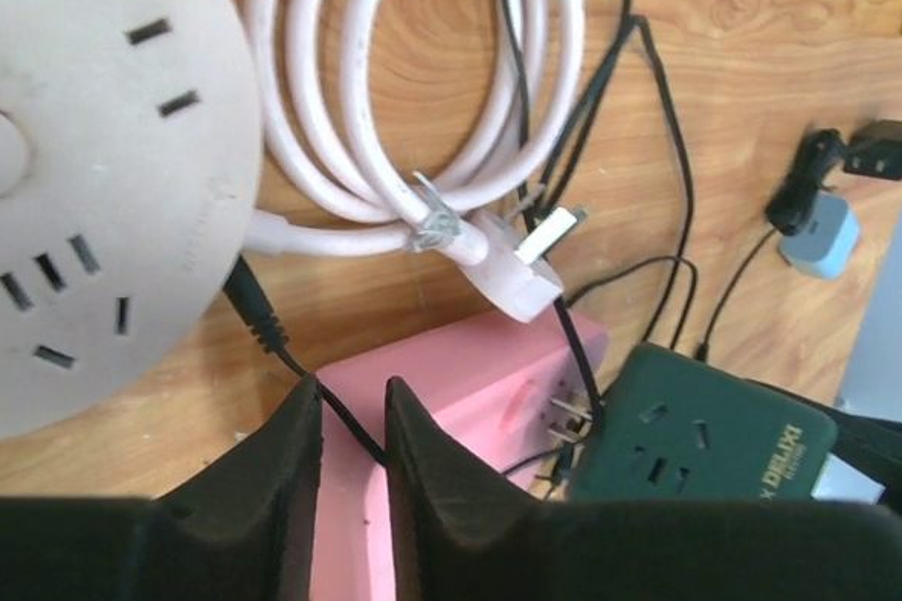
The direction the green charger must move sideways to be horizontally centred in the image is left.
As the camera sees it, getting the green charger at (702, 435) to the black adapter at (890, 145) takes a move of 239mm to the right, 138mm up and 226mm forward.
